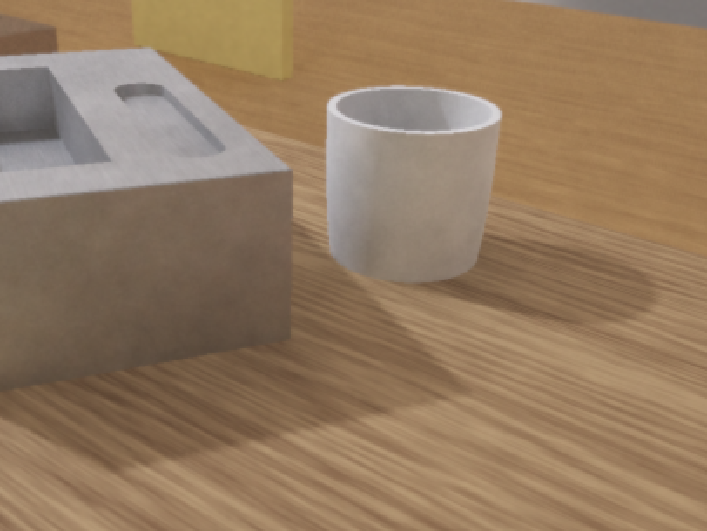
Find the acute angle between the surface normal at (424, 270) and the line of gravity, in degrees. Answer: 84
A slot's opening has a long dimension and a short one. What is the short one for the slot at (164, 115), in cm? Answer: 2.3
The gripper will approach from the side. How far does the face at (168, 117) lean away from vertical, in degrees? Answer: 89
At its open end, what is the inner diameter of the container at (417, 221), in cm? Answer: 6.7
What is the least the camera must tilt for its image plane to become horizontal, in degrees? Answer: 65
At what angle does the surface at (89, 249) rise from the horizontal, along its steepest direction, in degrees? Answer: 90
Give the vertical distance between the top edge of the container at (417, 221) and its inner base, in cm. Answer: 5.9
